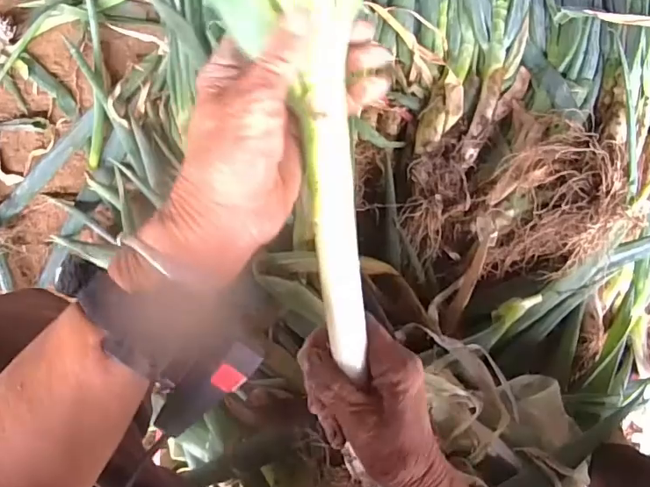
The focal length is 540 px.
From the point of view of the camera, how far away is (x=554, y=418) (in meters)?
0.580

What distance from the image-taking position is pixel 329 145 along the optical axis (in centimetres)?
29.4

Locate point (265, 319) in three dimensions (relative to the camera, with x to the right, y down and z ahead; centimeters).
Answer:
(-6.6, 8.5, 59.7)

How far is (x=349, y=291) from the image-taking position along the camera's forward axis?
0.324 m

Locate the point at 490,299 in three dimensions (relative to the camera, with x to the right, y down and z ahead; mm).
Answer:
(216, 66, 681)

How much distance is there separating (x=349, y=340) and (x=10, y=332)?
0.701ft

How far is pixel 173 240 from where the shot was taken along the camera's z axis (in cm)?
25.4

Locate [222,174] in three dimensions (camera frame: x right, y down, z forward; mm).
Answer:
(-48, -34, 254)

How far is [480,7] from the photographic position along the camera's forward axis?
820 millimetres

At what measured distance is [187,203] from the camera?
253 mm

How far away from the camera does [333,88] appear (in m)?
0.285

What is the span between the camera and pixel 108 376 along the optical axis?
238 millimetres

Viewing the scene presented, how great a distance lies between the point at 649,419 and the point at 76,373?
1.015 meters

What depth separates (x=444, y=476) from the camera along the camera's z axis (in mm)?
324
